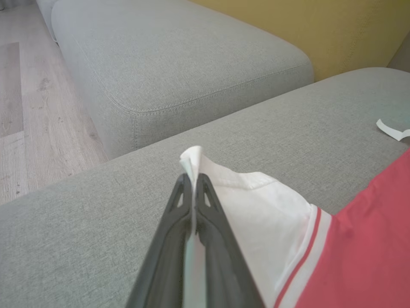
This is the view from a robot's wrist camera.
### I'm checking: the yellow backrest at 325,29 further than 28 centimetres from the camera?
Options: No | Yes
Yes

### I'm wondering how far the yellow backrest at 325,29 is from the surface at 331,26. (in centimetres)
1.7 centimetres

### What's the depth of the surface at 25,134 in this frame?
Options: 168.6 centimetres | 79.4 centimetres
79.4 centimetres

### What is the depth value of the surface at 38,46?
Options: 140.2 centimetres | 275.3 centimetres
140.2 centimetres

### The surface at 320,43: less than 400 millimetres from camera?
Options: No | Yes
No

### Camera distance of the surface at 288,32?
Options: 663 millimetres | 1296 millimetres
663 millimetres

